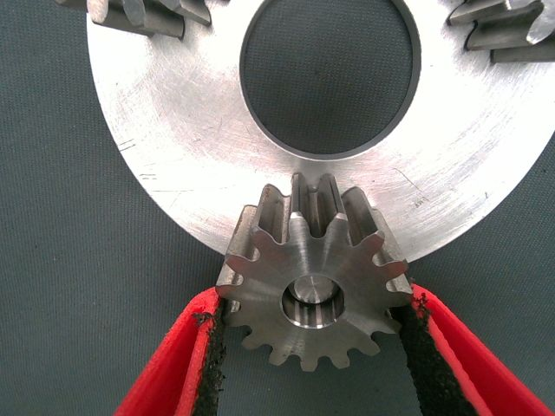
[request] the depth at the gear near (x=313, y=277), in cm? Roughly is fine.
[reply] Depth: 8 cm.
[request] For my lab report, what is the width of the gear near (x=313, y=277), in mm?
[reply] Looks like 44 mm.
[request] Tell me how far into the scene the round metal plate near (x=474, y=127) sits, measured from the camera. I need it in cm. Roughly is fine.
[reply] 10 cm from the camera.
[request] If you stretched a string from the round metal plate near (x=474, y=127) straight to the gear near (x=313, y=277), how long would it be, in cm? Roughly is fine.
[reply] Best guess: 6 cm.
